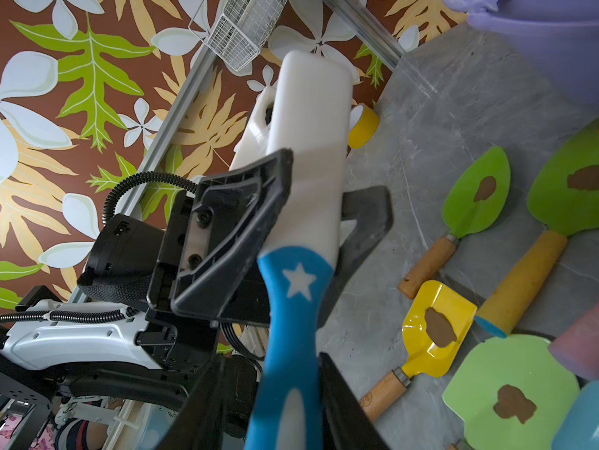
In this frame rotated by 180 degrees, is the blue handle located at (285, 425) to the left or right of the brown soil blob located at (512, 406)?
right
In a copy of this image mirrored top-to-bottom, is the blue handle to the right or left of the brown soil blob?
left
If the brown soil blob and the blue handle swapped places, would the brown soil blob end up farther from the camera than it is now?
no
